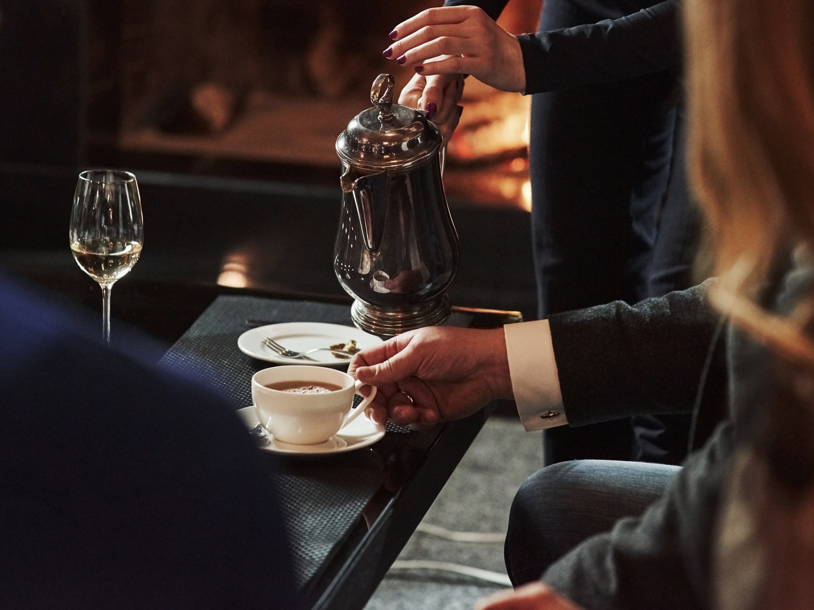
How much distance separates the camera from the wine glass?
2.08 metres
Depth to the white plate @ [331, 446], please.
1.87 metres
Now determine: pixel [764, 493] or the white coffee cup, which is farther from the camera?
The white coffee cup
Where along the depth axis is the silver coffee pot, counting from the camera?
2.17 metres
